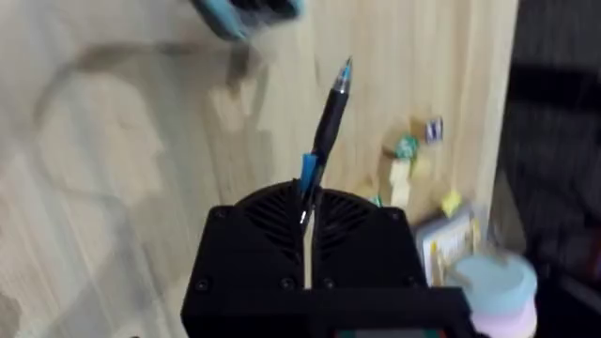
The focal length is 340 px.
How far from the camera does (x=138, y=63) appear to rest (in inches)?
12.56

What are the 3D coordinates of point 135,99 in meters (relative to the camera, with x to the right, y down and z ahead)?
(-0.161, -0.062, 0.328)

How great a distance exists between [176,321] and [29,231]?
19.3cm

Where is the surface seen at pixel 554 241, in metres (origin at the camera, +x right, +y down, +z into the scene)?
(1.732, 0.540, 2.380)

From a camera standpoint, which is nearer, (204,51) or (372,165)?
(204,51)

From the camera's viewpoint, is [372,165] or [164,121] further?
[372,165]

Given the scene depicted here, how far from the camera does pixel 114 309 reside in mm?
387

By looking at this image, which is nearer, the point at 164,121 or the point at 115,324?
the point at 164,121

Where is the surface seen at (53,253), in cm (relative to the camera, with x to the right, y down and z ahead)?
(-25.2, 9.0, 34.3)

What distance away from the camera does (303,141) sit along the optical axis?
16.34 inches

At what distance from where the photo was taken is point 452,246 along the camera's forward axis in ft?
1.742

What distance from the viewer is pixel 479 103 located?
1.681ft

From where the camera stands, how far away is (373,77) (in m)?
0.424

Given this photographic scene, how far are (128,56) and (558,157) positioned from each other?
8.052 ft

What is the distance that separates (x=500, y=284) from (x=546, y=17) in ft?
5.965

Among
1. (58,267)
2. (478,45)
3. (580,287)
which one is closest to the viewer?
(58,267)

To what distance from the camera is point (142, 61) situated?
320mm

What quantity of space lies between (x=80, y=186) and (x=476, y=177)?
0.551 m

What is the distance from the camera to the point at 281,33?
36.2 centimetres

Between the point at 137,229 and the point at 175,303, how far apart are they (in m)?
0.111

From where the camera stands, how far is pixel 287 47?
37.0 cm

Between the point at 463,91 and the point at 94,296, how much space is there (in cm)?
53.2

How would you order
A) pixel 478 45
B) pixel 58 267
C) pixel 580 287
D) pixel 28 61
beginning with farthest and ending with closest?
1. pixel 580 287
2. pixel 478 45
3. pixel 58 267
4. pixel 28 61
